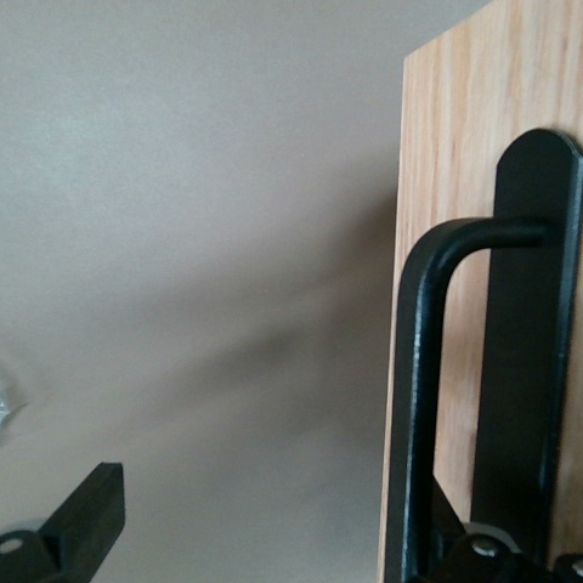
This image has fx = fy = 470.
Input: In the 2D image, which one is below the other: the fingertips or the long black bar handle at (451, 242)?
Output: The fingertips
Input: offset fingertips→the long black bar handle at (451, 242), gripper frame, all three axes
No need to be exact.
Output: Right by 48 millimeters, up by 73 millimeters and back by 43 millimeters
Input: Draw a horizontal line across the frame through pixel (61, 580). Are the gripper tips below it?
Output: No
